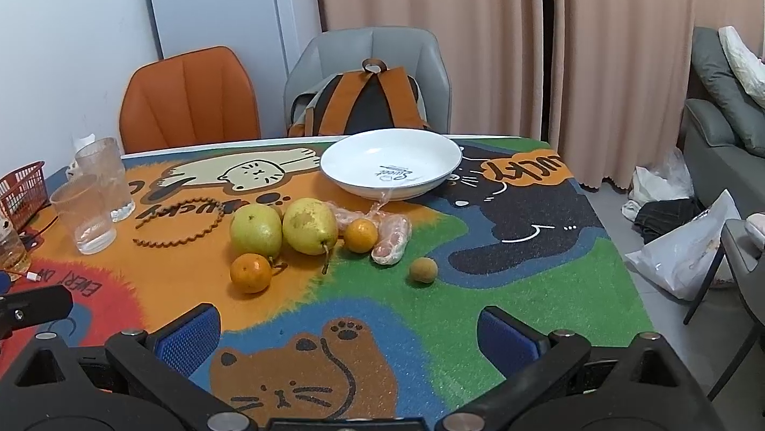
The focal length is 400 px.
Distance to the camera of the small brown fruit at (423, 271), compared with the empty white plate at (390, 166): closer.
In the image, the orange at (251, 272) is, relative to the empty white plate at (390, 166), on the left.
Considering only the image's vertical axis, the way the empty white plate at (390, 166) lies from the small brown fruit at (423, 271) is up.
